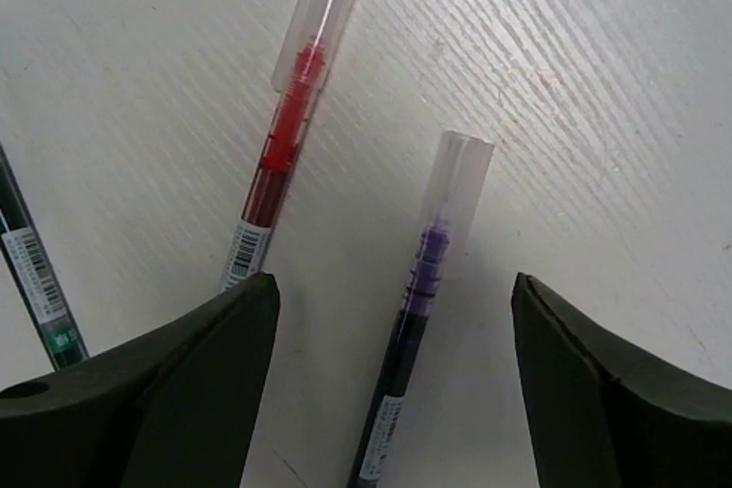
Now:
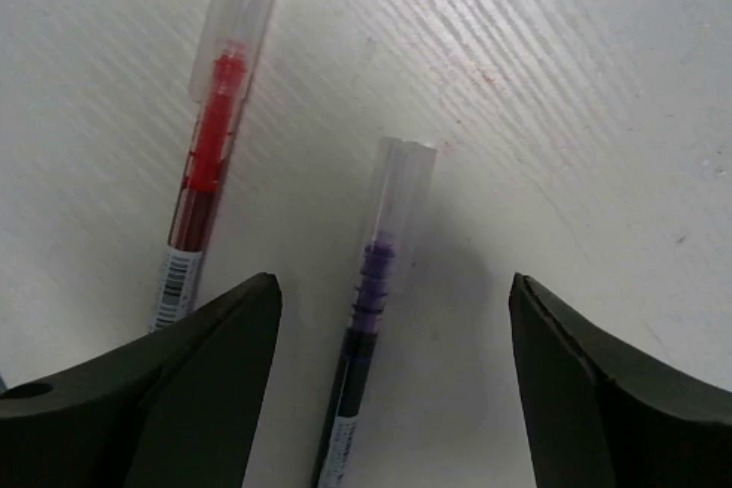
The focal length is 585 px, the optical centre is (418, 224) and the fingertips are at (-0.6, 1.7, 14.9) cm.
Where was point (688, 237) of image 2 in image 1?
out of view
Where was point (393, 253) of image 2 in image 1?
[447, 239]
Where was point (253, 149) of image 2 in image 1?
[324, 137]
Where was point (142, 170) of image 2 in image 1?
[223, 151]
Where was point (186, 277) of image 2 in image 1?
[255, 250]
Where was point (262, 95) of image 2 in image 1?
[336, 88]
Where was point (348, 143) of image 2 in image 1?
[412, 136]
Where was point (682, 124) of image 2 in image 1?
[731, 133]
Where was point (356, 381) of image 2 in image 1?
[405, 362]
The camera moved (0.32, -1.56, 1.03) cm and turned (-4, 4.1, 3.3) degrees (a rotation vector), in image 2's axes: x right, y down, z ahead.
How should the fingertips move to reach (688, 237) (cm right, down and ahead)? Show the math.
In image 1: out of view, so can't triangulate
Depth by eye ≈ 17.6 cm
Right of the camera = (x - centre x) · depth / focal length = (688 - 418) · 17.6 / 585 = 8.1 cm
Down from the camera = (y - centre y) · depth / focal length = (237 - 224) · 17.6 / 585 = 0.4 cm
From the fingertips = (right, down, depth) - fingertips = (8.1, 0.4, 17.6) - (-0.6, 1.7, 14.9) = (8.7, -1.3, 2.7) cm
If I closed now, would that point be between the fingertips? no
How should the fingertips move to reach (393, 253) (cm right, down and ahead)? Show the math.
In image 1: (447, 239)
Lens distortion: small
Without the rotation = (447, 239) rotated by (4, -4.1, -3.3) degrees = (405, 198)
Disparity in y = 198 - 253 = -55 px
Pixels from centre = 198 - 224 = -26 px
Depth = (focal length · move down - pixels from centre · move ahead) / disparity = (585 · (-1.56) - (-26) · 1.03) / (-55) = (-912.6 - (-26.78)) / (-55) = -885.82 / (-55) = 16.1 cm
Right of the camera = (x - centre x) · depth / focal length = (393 - 418) · 16.1 / 585 = -0.7 cm
Down from the camera = (y - centre y) · depth / focal length = (253 - 224) · 16.1 / 585 = 0.8 cm
From the fingertips = (right, down, depth) - fingertips = (-0.7, 0.8, 16.1) - (-0.6, 1.7, 14.9) = (-0.1, -0.9, 1.2) cm
If I closed now, would that point be between the fingertips? maybe
